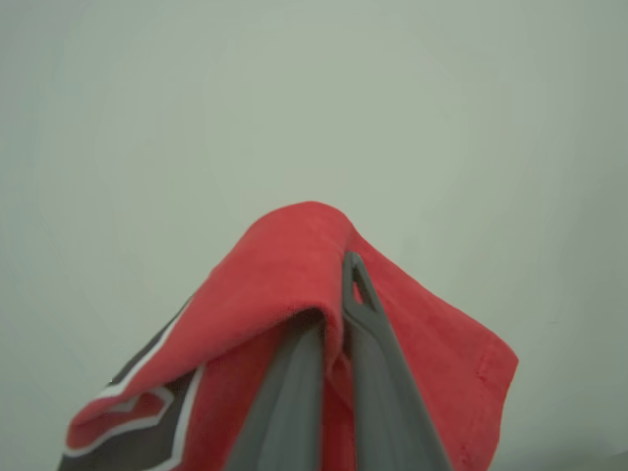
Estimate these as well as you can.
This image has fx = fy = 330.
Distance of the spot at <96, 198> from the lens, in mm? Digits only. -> 417
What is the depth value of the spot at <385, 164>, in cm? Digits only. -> 47.2
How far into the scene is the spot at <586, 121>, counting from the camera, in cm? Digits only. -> 50.3
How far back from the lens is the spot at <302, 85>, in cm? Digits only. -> 42.5
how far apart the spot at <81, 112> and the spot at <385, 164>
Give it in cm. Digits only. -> 38.6
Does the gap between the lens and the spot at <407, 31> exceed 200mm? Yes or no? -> yes
